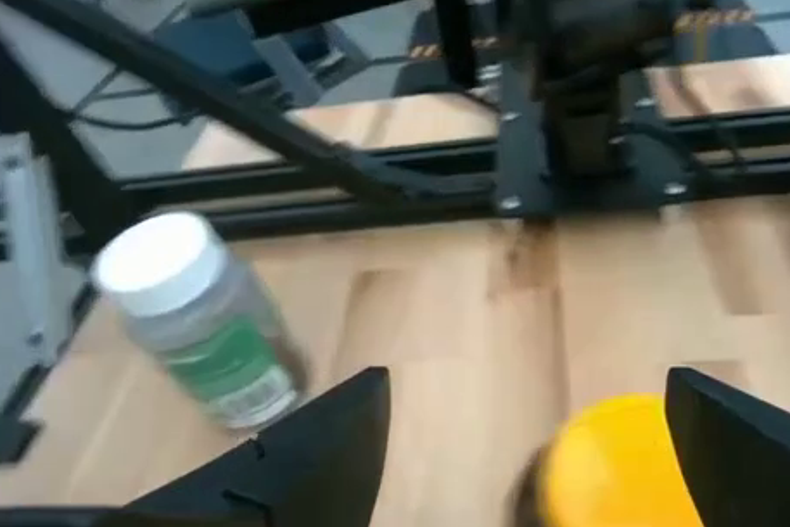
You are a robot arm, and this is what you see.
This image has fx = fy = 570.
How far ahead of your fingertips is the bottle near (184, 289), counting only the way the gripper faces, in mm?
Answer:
Around 136 mm to go.
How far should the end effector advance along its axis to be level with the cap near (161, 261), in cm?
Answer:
Something like 13.9 cm.
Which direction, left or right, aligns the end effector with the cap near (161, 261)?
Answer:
It's left for the cap near (161, 261).
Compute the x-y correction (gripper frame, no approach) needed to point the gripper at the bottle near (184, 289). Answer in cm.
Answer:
It's 14.2 cm left and 3.1 cm down.
